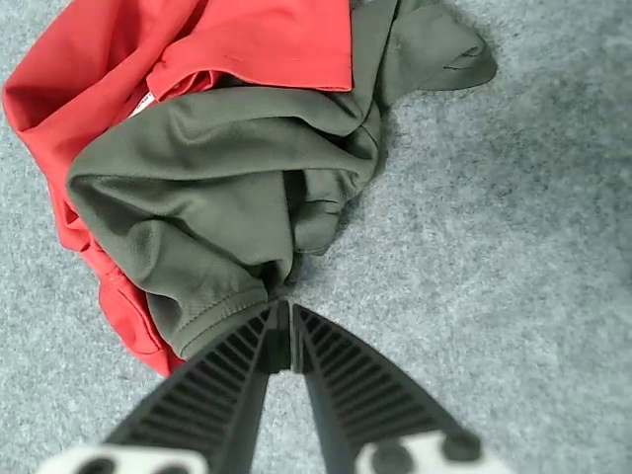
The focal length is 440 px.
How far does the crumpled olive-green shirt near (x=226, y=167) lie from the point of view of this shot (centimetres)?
20.5 centimetres.

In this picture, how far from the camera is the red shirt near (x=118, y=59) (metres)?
0.255 metres.

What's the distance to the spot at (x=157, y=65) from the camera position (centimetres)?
23.0 centimetres.

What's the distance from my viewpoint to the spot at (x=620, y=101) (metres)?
0.195 metres.

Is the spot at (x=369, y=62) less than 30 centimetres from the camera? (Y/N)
Y.

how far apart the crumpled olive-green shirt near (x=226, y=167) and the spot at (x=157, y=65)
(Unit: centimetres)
7.3 centimetres.

